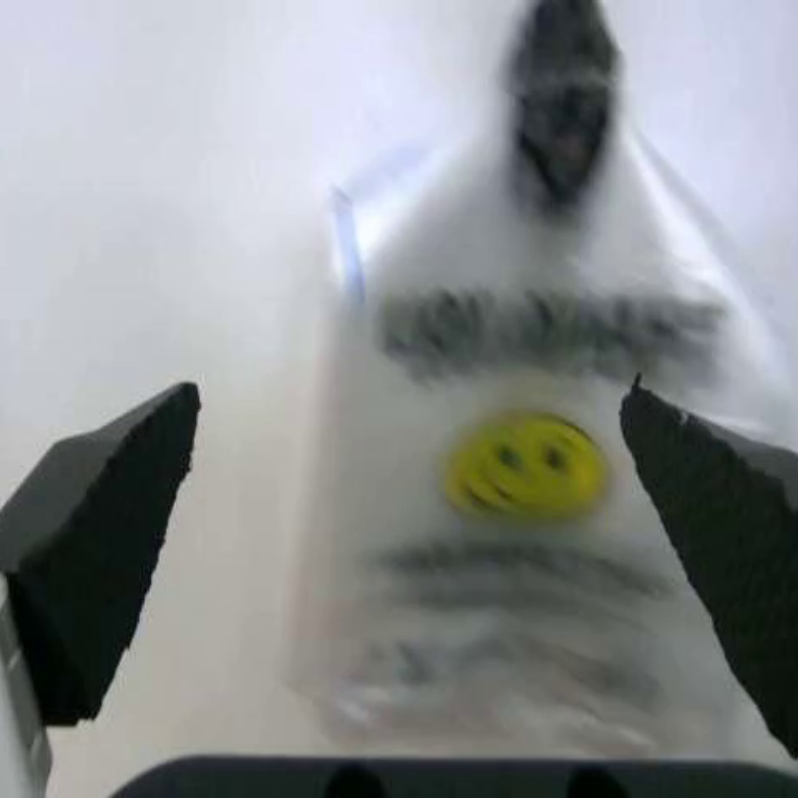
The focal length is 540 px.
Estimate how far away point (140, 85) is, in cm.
34.1
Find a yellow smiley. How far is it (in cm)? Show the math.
Location: (529, 466)
Endpoints: (452, 458), (603, 473)
Size in pixels = √((603 - 452)² + (473 - 458)²) = 152 px
True size ≈ 11.2 cm
Depth = focal length · true size / size in pixels = 540 · 11.2 / 152 = 39.8 cm
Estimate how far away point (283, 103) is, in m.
0.357
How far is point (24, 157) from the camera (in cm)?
34.2
